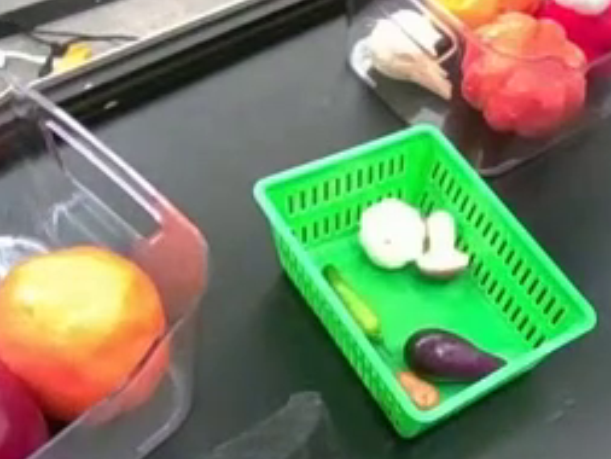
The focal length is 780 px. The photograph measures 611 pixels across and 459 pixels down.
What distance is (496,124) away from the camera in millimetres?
501

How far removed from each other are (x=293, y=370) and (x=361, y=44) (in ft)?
0.809

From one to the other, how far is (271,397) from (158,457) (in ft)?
0.193

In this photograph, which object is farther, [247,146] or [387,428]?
[247,146]

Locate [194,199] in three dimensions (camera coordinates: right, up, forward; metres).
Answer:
(-0.061, 0.016, 0.478)

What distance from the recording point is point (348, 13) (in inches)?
21.27

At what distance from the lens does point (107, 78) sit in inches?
20.07

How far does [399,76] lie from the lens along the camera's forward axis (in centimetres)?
53.5

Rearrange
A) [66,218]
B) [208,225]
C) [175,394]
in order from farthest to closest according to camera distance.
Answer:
[208,225] → [66,218] → [175,394]

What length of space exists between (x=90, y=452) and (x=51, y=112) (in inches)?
5.60

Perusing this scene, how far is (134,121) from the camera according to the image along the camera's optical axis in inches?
20.23

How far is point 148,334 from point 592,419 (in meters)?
0.229

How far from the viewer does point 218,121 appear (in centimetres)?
51.8

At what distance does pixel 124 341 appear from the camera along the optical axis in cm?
34.2

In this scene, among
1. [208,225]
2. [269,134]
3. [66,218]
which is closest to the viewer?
[66,218]

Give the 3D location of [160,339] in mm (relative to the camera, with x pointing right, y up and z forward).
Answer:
(-56, -45, 330)

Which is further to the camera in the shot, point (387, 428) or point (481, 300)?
point (481, 300)

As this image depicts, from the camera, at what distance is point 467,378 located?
1.282ft

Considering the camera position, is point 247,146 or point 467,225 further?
point 247,146

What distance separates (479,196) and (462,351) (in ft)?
0.292

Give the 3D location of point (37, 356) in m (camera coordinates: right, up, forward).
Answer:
(-0.102, -0.050, 0.332)

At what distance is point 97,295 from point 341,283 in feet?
0.445

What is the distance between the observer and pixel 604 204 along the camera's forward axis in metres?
0.496
